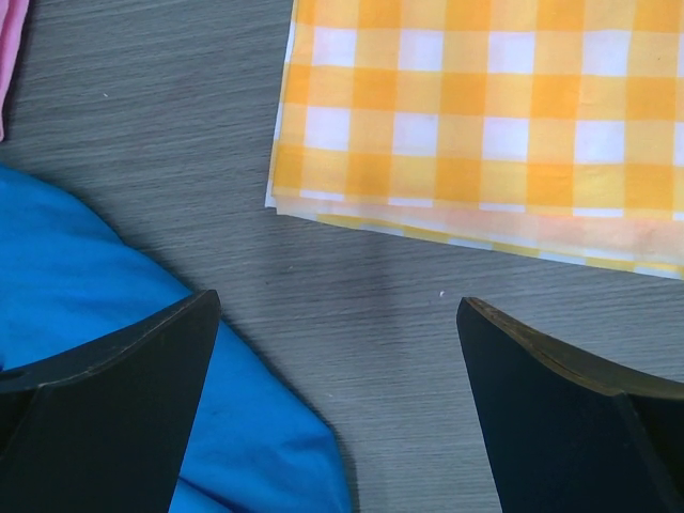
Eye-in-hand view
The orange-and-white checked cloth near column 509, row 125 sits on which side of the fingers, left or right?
right
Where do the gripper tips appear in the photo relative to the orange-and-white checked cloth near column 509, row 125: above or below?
below
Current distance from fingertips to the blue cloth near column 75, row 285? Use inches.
~7.3 inches
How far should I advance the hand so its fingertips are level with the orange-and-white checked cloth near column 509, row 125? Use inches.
~5.2 inches
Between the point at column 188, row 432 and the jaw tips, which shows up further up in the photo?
the jaw tips
